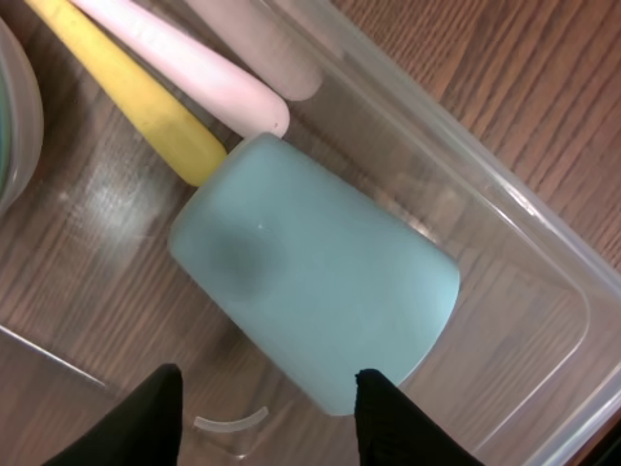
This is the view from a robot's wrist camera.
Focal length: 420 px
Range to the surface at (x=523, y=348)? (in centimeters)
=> Roughly 23.2 centimeters.
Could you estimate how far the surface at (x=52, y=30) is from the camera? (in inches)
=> Approximately 5.9 inches.
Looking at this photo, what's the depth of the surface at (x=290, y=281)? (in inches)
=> The depth is 5.1 inches.
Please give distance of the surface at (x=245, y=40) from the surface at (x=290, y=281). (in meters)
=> Estimated: 0.102 meters.
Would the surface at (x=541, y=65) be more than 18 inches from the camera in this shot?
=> no
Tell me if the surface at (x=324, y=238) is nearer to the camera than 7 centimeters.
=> no
